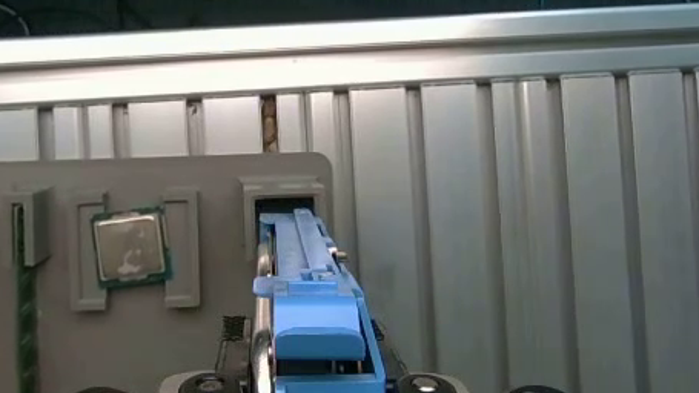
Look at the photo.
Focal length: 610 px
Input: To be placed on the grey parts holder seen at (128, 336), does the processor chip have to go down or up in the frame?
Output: Down
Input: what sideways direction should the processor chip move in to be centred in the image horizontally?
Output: Right
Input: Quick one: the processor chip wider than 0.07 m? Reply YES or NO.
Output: NO
